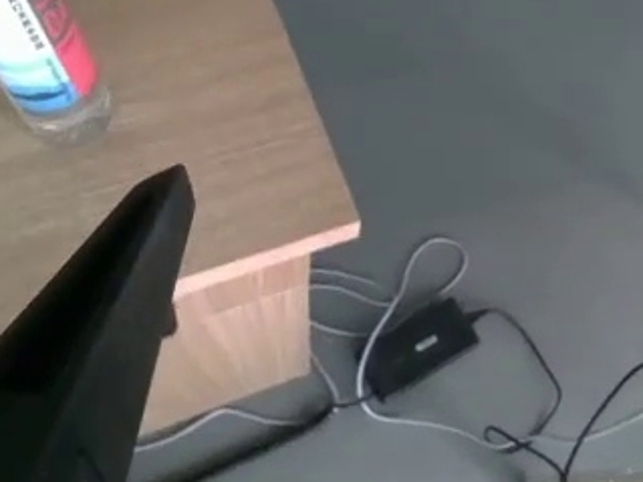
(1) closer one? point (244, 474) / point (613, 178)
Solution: point (244, 474)
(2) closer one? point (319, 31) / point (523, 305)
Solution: point (523, 305)
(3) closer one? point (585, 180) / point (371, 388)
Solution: point (371, 388)
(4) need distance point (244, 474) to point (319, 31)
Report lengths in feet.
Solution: 3.0 ft
